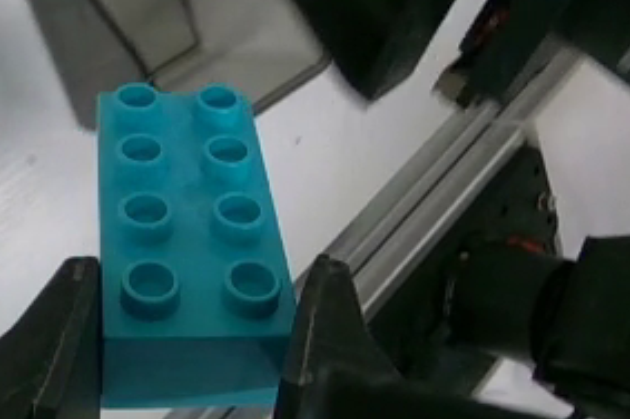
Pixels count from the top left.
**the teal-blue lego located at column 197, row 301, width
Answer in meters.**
Approximately 0.030 meters.

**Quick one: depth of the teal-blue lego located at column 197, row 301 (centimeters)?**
Approximately 13.7 centimeters.

